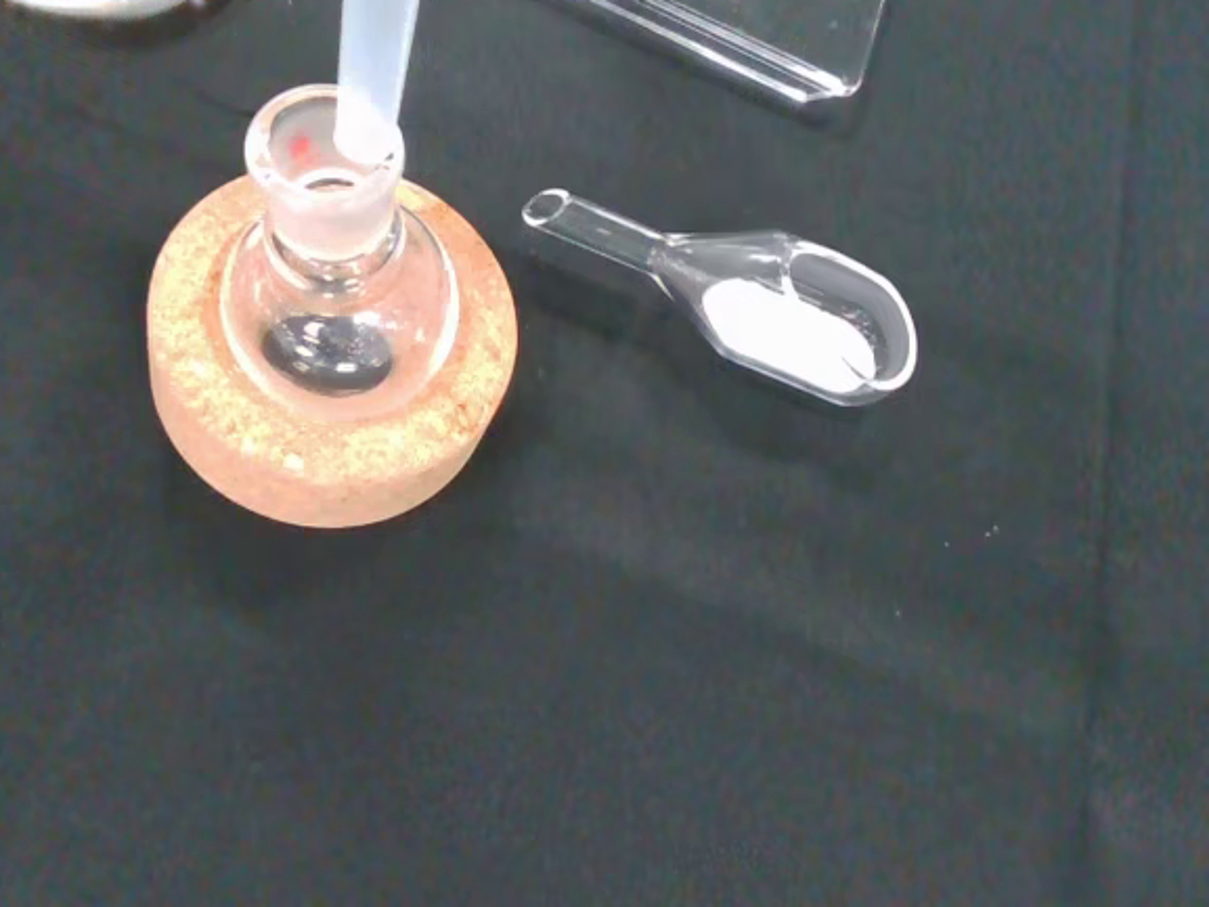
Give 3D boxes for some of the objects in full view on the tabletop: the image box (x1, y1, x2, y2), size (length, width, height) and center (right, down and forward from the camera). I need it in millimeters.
- glass weighing funnel: [524, 189, 918, 406]; [104, 29, 26]; [30, -40, 324] mm

